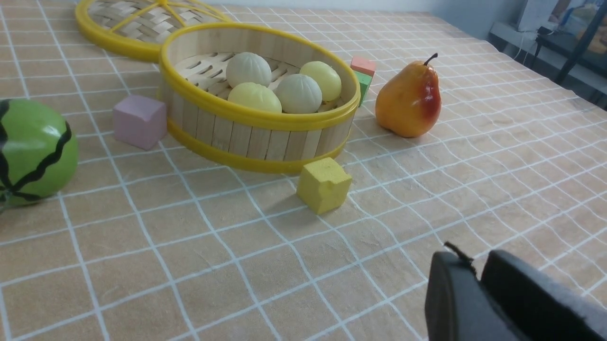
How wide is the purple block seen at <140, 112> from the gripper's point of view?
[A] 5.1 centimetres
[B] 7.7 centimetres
A
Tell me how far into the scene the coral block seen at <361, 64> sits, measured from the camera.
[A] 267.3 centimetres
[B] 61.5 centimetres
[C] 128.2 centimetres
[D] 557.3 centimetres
B
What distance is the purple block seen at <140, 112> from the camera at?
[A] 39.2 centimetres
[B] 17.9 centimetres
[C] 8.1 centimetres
A
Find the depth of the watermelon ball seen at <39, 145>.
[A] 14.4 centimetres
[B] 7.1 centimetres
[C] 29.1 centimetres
C
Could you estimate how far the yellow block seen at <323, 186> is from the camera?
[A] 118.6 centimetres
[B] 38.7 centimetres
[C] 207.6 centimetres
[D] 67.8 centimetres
B
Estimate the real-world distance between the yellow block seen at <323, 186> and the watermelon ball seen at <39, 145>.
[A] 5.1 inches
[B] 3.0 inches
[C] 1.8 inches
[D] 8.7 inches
D
